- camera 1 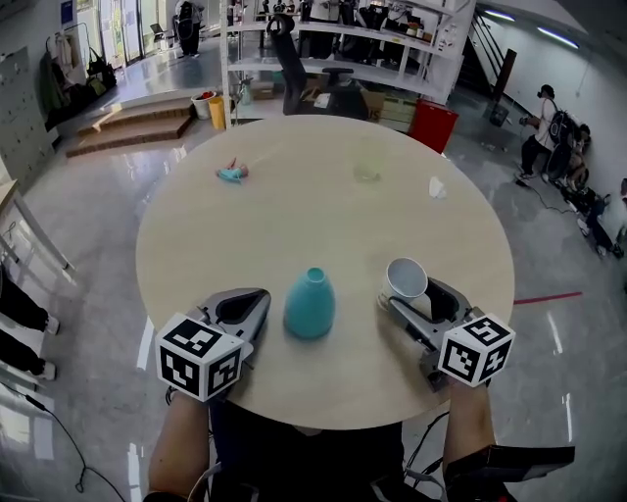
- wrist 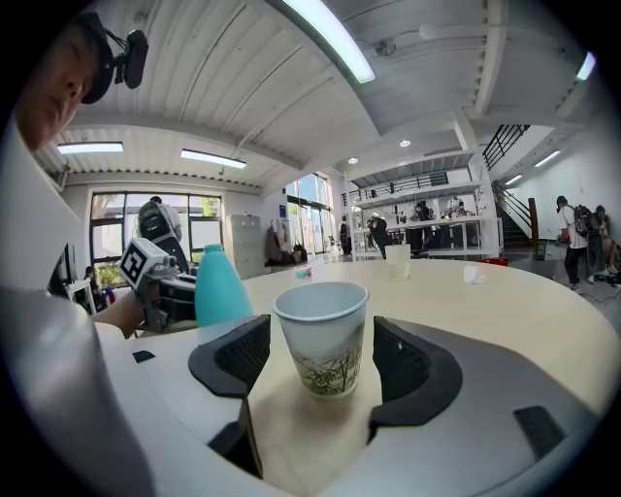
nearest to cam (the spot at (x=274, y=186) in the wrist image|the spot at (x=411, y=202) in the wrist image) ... the spot at (x=411, y=202) in the wrist image
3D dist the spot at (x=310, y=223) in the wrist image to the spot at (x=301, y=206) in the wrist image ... 78 cm
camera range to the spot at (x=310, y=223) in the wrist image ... 583 cm
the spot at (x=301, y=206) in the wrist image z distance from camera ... 558 cm
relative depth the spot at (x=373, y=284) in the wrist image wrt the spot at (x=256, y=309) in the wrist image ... 10 cm
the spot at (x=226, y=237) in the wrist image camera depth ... 375 cm
